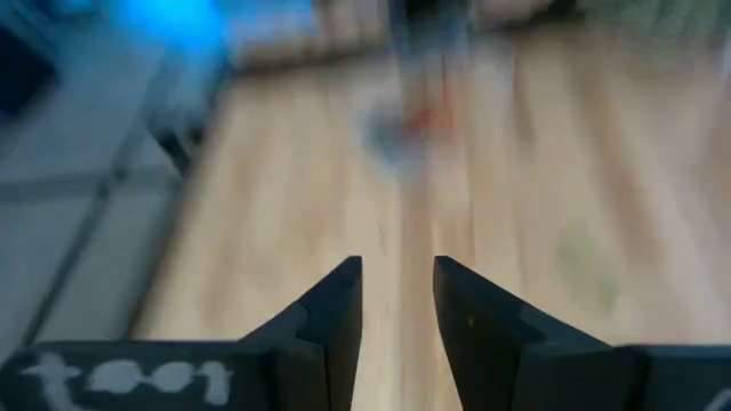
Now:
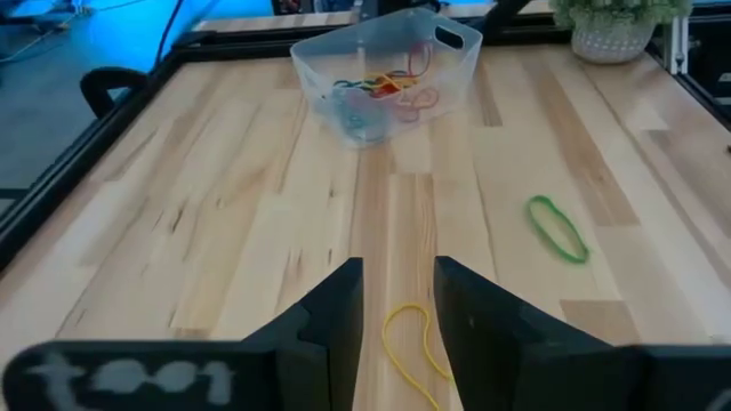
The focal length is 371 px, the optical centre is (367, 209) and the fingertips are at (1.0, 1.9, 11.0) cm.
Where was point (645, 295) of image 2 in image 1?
[666, 327]
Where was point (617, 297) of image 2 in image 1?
[638, 327]
